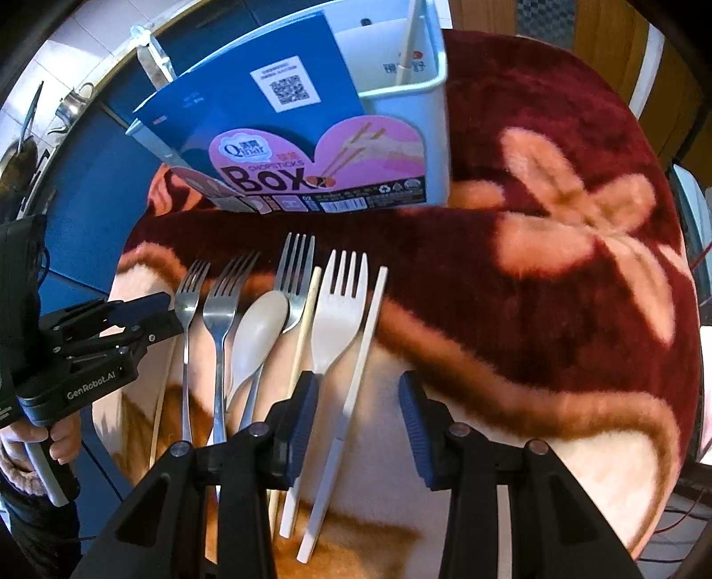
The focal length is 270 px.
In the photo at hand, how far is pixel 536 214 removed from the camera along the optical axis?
0.455 feet

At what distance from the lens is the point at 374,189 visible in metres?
0.134

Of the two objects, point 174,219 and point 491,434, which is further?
point 174,219

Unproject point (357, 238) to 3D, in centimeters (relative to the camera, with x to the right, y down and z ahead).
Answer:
(0.0, -3.9, 14.9)

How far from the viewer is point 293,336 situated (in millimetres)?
145

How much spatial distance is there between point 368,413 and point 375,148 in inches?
4.80

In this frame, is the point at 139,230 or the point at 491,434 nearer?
the point at 491,434

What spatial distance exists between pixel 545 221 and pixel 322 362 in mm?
145

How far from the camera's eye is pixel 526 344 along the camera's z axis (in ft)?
0.362

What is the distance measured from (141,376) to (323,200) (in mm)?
217

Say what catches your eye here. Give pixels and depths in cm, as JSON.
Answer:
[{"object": "white plastic fork", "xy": [336, 316], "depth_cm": 13.9}, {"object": "white chopstick", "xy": [363, 352], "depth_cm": 13.1}, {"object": "blanket", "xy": [556, 267], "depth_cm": 11.2}, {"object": "pale spoon", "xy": [256, 339], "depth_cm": 14.0}]

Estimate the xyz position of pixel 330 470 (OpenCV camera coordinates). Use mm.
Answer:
(-13, 82, 121)

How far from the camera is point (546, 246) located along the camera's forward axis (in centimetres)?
11.6

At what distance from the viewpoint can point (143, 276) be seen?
0.700 ft

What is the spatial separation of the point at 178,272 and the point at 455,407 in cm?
22.3

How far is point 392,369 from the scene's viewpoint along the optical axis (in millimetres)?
126

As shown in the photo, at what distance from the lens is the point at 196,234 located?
0.641 feet

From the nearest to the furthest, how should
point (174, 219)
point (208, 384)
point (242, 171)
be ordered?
1. point (242, 171)
2. point (208, 384)
3. point (174, 219)
